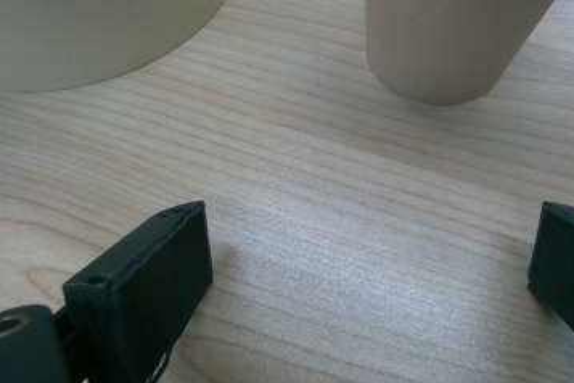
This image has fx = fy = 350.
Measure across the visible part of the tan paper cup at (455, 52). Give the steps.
Actual span ≈ 4.9 cm
Endpoints: (367, 52), (516, 52)
Span in pixels = 516 − 367 = 149 px
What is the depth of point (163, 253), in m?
0.065
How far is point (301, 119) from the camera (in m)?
0.124
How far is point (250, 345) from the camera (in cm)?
9.2
